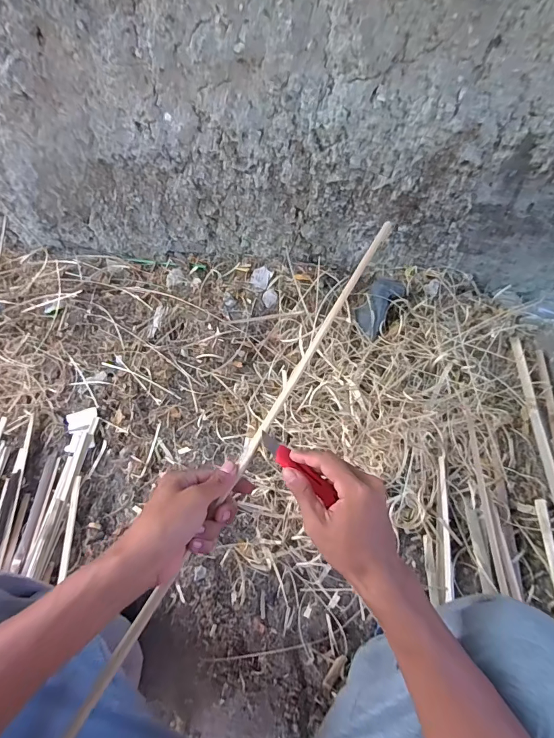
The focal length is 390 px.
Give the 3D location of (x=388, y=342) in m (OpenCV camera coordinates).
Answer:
(0.300, -0.072, 1.049)

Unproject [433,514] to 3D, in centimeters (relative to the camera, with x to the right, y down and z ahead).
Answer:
(34.2, 31.9, 85.2)

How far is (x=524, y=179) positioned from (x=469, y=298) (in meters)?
0.322

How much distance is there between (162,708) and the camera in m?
0.671

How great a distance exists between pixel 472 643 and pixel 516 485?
0.621 m

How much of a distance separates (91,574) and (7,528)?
0.666m

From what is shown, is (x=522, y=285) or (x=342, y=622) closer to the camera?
(x=342, y=622)

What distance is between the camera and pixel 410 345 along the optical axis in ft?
3.424

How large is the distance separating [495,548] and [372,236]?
80.7 cm

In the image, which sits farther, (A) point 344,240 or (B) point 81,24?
(A) point 344,240

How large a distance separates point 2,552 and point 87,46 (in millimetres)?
1019

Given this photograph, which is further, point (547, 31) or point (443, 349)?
point (443, 349)

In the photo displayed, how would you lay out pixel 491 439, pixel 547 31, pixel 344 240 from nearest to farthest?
pixel 547 31 → pixel 491 439 → pixel 344 240

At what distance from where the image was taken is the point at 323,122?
85.4cm

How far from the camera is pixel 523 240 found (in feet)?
3.577

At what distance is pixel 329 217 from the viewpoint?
104.3 centimetres

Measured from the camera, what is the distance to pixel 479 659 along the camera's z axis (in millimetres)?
361

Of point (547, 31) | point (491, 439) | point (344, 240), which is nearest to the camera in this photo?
point (547, 31)

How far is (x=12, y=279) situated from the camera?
114.2 cm

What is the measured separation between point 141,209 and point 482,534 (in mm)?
1145

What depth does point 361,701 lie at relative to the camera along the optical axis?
0.420 meters

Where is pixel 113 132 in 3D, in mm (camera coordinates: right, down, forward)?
(-377, -544, 899)

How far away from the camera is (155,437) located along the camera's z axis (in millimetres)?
932
